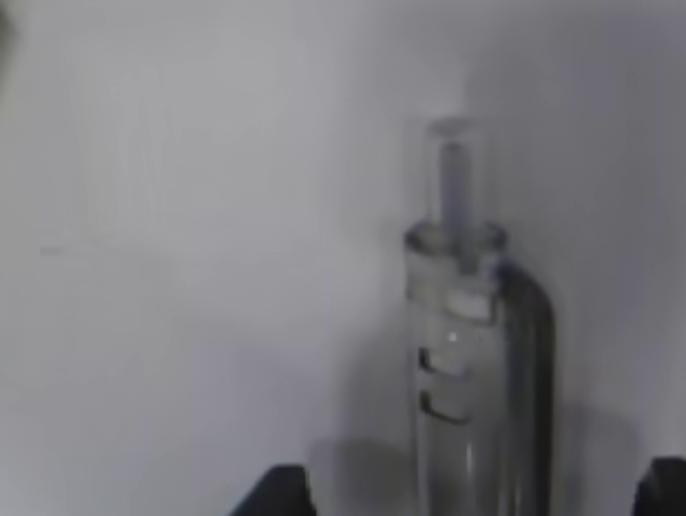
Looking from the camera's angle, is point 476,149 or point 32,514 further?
point 32,514

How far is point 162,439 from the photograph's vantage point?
12.8 centimetres

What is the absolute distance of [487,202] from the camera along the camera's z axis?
0.11 meters

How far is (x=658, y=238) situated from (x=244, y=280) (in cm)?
4.5

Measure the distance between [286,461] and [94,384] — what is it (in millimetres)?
23

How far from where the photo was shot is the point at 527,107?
110 mm

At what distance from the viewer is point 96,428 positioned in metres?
0.13

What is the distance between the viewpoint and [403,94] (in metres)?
0.11

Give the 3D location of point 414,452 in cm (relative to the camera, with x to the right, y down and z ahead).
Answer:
(0.8, 2.2, 12.0)

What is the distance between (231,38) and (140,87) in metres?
0.01

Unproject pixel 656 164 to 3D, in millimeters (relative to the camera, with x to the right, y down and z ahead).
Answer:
(33, -10, 110)

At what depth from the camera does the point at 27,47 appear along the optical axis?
0.12 m

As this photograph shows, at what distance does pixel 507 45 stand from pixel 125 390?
0.189 ft

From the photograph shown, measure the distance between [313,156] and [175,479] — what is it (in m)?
0.04

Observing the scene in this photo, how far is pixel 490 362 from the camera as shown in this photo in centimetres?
11.2

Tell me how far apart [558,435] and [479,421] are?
0.01m

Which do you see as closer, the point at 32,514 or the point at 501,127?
the point at 501,127

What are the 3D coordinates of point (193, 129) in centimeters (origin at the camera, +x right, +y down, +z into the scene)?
(-1.5, -1.3, 11.6)

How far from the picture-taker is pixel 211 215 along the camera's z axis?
0.12m

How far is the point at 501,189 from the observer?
0.11m
